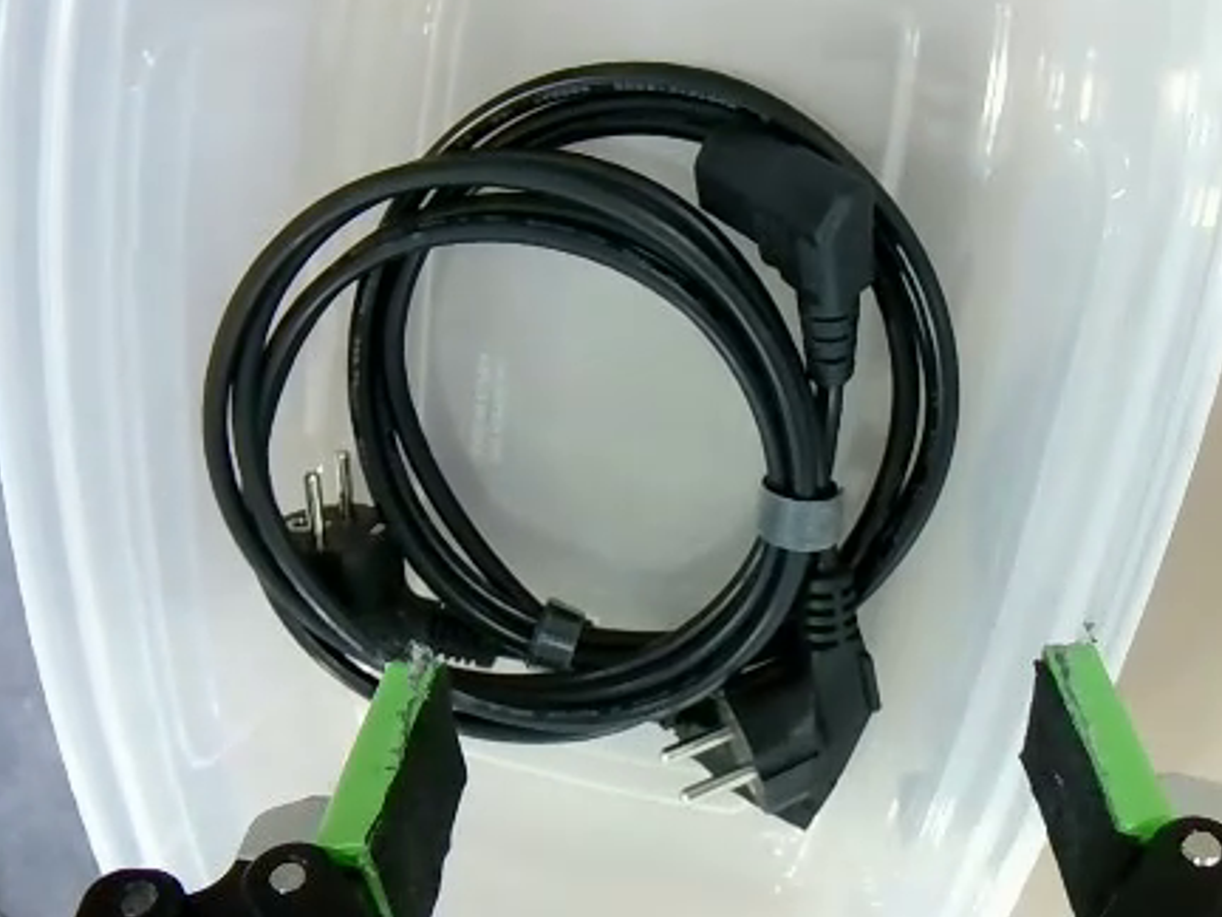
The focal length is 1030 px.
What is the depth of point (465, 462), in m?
0.275
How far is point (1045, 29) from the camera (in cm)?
22.2
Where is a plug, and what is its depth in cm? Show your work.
Location: (767, 191)
Opposite edges: (769, 264), (871, 199)
Span in pixels = √((871 − 769)² + (264 − 199)²) = 121 px
Actual span ≈ 2.5 cm
Depth = focal length × actual span ÷ span in pixels = 1030 × 2.5 ÷ 121 = 21.3 cm
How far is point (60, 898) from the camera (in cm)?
184.8
